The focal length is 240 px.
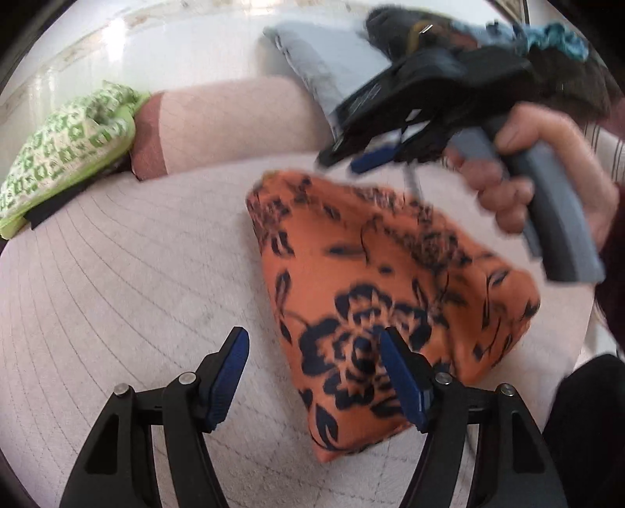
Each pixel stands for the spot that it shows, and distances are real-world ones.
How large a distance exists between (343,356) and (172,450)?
97 millimetres

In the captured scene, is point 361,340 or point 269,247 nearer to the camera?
point 361,340

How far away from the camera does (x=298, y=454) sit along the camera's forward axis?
0.400 ft

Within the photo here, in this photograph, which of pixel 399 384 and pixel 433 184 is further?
pixel 433 184

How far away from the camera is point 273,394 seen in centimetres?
15.7

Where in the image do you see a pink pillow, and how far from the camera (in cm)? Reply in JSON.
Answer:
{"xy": [234, 121], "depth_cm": 48.9}

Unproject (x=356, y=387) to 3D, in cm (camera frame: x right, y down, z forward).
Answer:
(2.3, 6.2, 11.1)

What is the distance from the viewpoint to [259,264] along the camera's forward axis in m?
0.261

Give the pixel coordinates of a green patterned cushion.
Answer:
[66,152]

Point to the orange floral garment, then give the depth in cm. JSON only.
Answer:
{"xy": [371, 274], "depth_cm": 16.6}

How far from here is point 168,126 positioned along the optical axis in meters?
0.431

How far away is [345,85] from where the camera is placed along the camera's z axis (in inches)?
17.76

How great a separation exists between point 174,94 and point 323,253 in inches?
24.60

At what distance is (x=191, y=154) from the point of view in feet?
1.596

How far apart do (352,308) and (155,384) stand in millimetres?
167

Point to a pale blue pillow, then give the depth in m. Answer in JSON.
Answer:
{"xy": [313, 63], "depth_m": 0.455}

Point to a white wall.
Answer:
[176, 43]

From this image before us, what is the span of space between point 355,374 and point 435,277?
0.362 ft

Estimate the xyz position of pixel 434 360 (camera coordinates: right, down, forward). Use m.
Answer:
(0.075, 0.057, 0.126)

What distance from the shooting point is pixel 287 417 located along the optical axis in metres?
0.143

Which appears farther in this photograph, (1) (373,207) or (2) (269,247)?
(1) (373,207)

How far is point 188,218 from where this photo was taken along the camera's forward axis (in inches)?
12.90
